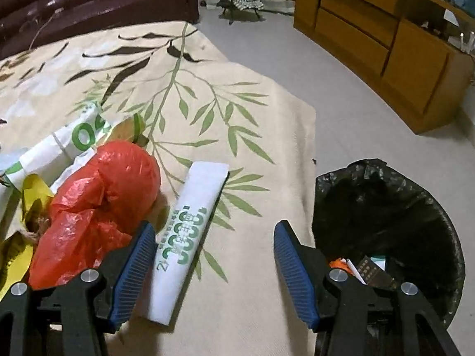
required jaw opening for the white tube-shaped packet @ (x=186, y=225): 18 mm
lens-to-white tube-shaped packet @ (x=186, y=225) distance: 121 mm
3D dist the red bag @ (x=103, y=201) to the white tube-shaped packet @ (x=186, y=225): 41 mm
